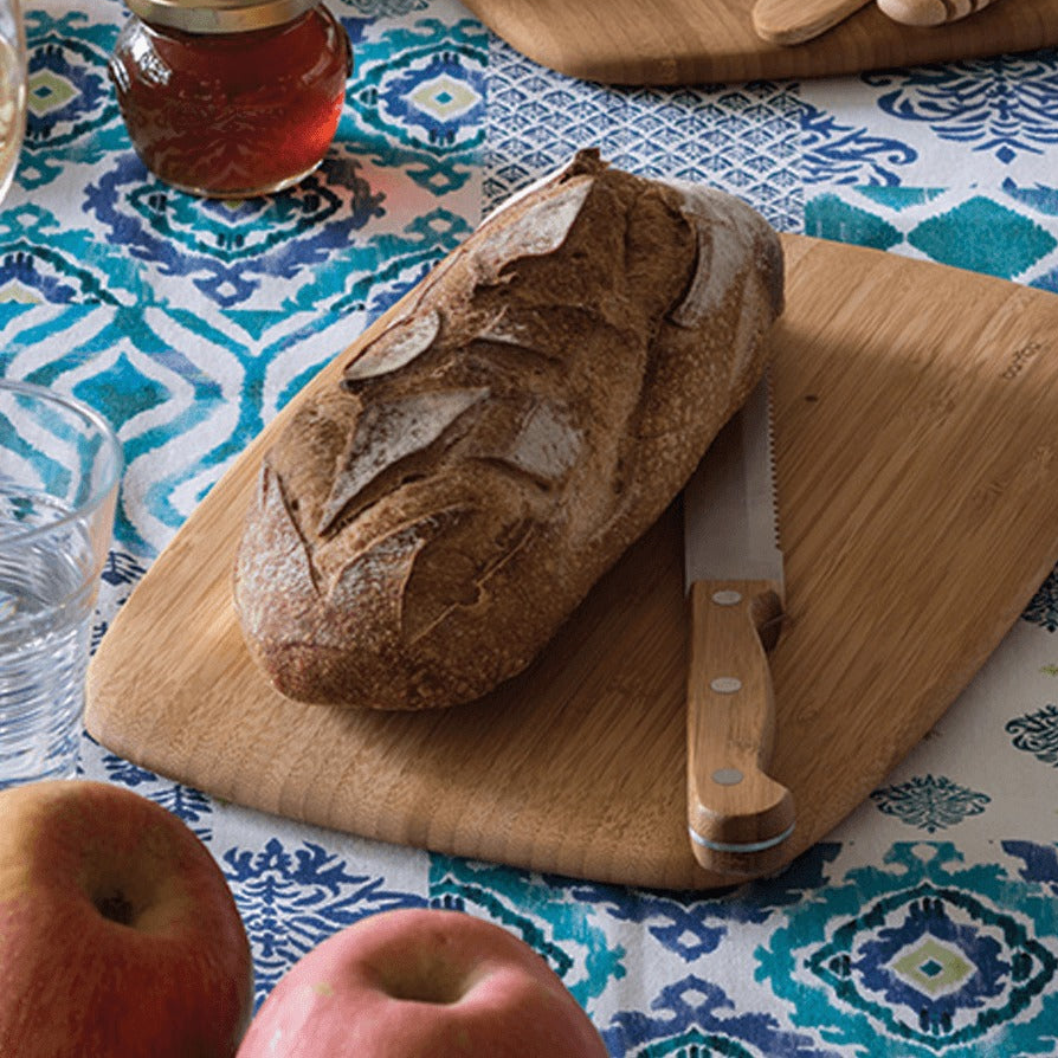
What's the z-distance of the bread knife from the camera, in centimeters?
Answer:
71.3
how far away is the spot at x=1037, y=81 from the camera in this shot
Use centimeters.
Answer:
99.3
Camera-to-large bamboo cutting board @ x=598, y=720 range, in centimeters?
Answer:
72.3
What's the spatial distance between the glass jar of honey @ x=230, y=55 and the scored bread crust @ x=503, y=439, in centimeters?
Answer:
21.9
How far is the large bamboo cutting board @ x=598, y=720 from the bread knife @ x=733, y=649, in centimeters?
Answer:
3.9
